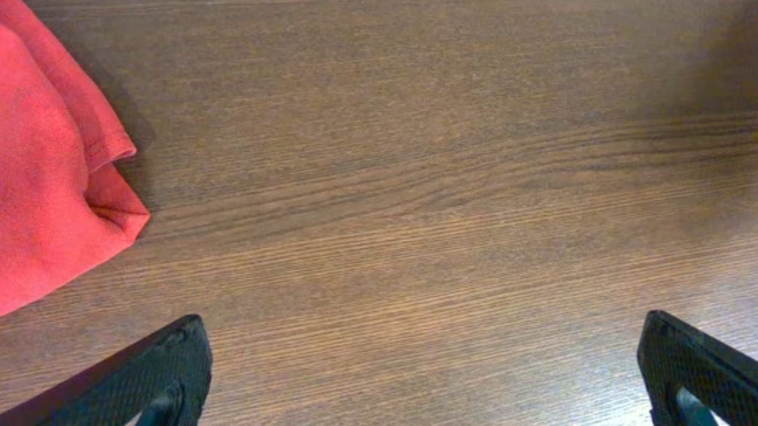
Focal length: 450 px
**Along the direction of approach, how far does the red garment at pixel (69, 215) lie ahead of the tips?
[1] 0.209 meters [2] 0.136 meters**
2

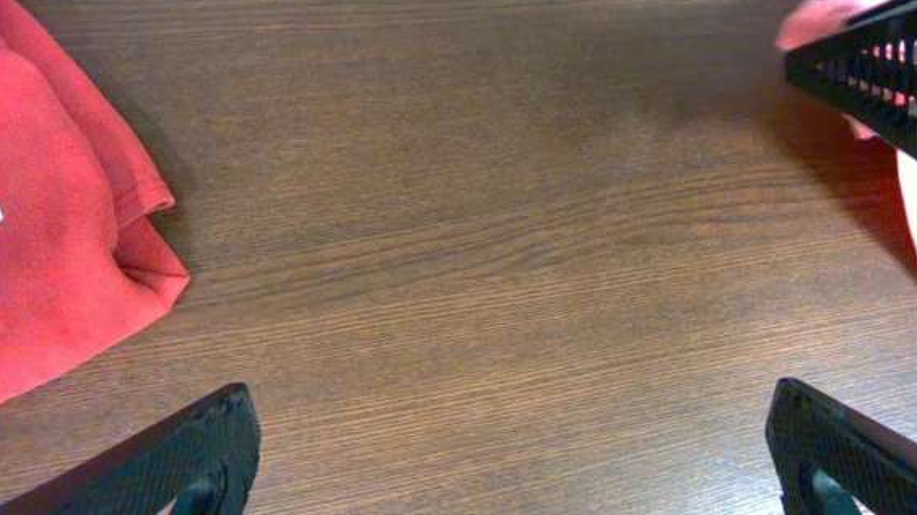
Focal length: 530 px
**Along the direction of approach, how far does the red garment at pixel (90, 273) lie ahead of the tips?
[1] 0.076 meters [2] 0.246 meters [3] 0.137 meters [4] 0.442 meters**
3

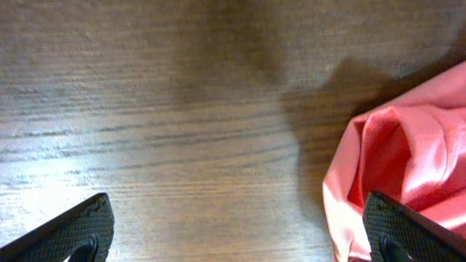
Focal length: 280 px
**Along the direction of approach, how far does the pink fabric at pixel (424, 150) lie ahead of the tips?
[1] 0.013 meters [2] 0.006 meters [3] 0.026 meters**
3

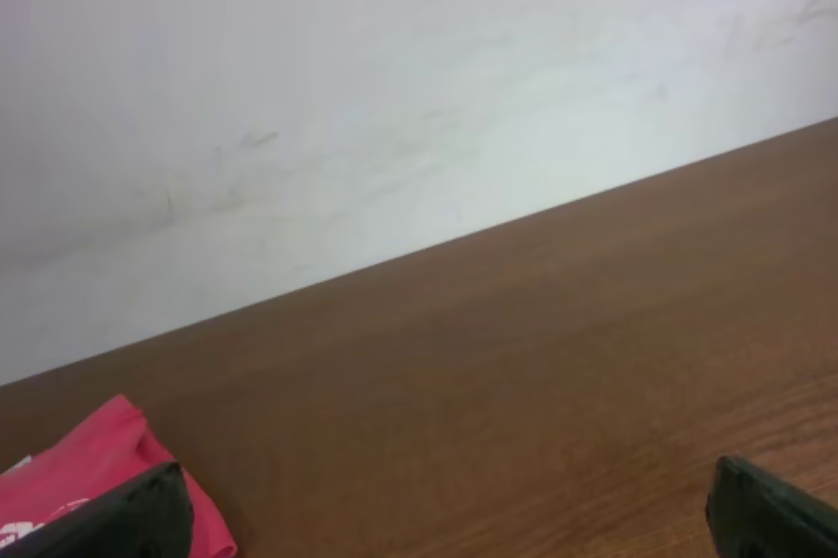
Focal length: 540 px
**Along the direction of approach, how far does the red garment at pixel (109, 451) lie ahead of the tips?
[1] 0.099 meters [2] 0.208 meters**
2

